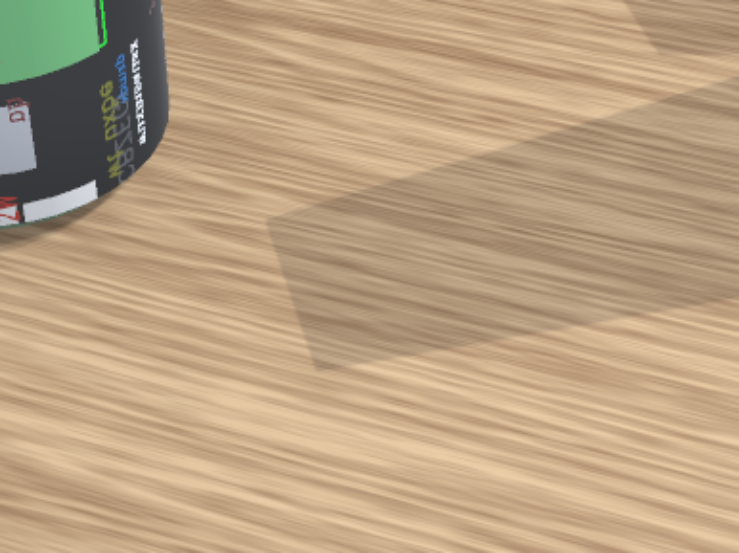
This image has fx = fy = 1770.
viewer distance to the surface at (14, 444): 13.4 inches.
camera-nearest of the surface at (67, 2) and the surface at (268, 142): The surface at (67, 2).
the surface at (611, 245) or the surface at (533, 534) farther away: The surface at (611, 245).
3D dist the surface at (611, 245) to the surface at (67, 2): 5.0 inches.
